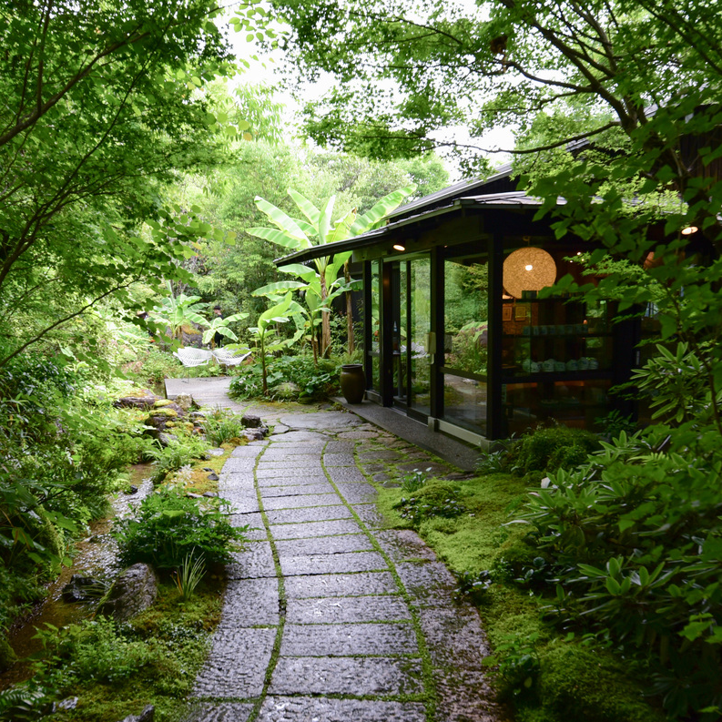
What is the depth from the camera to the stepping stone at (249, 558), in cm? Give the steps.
Edges: (226, 566), (274, 566)
Physical size across the view: about 33.3 cm
Size in the image = 274 - 226 = 48 px
Focal length: about 600 px
Distance = focal length * physical size / size in the image = 600 * 33.3 / 48 = 416.2 cm
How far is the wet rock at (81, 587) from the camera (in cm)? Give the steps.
Edges: (63, 588), (107, 588)
Physical size across the view: about 29.3 cm
Size in the image = 107 - 63 = 44 px
Distance = focal length * physical size / size in the image = 600 * 29.3 / 44 = 399.5 cm
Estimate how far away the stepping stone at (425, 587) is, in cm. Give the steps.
Edges: (402, 582), (456, 582)
Physical size across the view: about 33.8 cm
Size in the image = 456 - 402 = 54 px
Distance = focal length * physical size / size in the image = 600 * 33.8 / 54 = 375.6 cm
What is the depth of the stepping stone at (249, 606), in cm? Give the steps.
Edges: (222, 607), (279, 607)
Physical size across the view: about 33.8 cm
Size in the image = 279 - 222 = 57 px
Distance = focal length * physical size / size in the image = 600 * 33.8 / 57 = 355.8 cm
